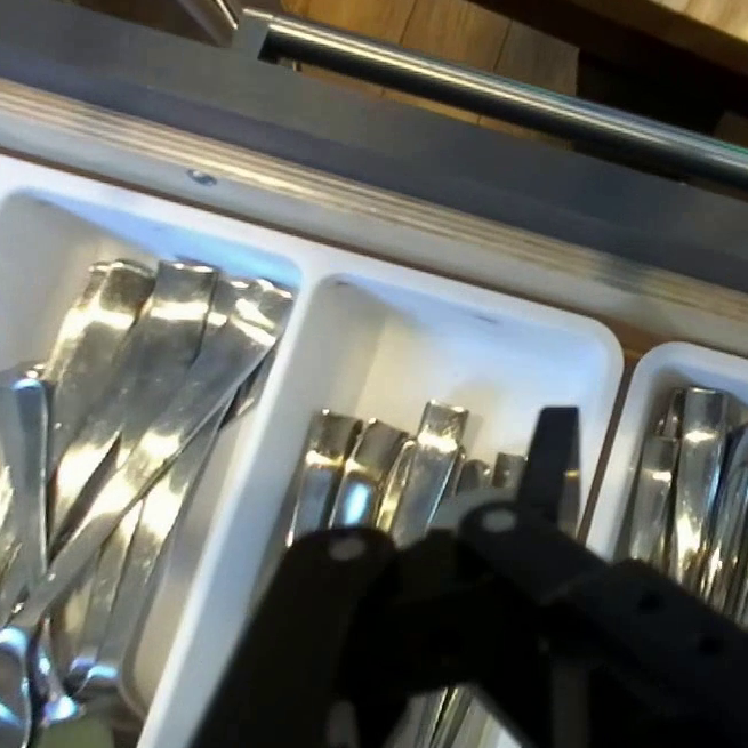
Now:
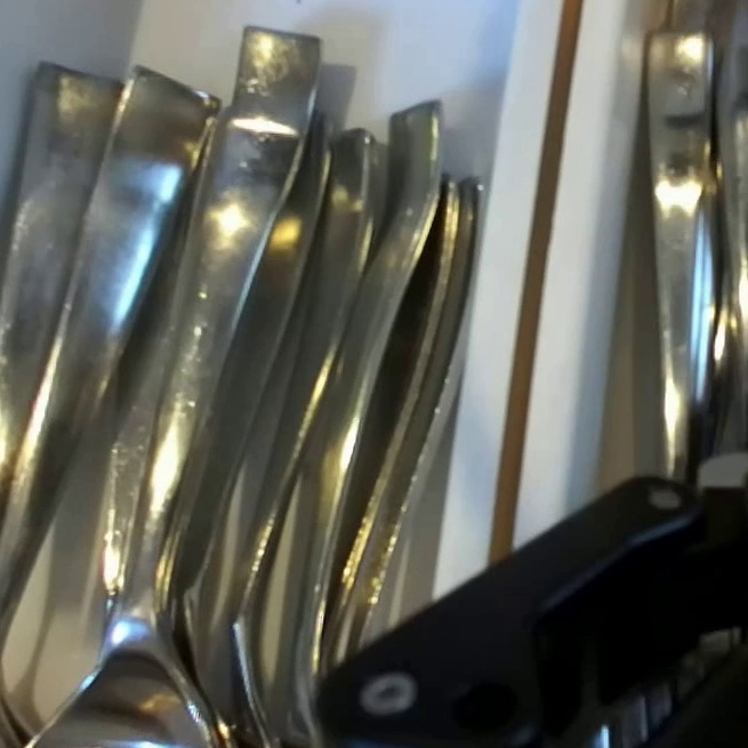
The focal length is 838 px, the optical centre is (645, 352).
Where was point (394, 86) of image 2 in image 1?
[503, 428]
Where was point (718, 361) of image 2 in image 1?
hidden
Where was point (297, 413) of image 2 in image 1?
hidden
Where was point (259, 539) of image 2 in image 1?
hidden
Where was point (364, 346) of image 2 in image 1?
hidden
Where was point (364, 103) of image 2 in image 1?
[485, 436]
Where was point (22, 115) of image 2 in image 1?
[308, 434]
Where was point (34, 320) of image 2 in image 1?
hidden
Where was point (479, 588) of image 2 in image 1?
on the gripper
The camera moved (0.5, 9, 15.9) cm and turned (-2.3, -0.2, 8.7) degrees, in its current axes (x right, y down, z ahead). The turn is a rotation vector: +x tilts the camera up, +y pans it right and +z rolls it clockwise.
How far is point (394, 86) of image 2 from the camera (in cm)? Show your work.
Match in image 1: (503, 428)
Lens distortion: small
Without the rotation = (503, 428) rotated by (2.3, 0.2, -8.7) degrees = (517, 415)
Parallax in y = 415 - 86 = 329 px
Pixels from centre = 415 - 352 = 63 px
Depth = (focal length × move down - pixels from centre × move ahead) / parallax = (838 × 9 - 63 × 15.9) / 329 = (7542 - 1001.7) / 329 = 6540.3 / 329 = 19.9 cm
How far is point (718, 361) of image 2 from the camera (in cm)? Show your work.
Match in image 1: hidden, so can't triangulate
Depth by eye ≈ 17.9 cm
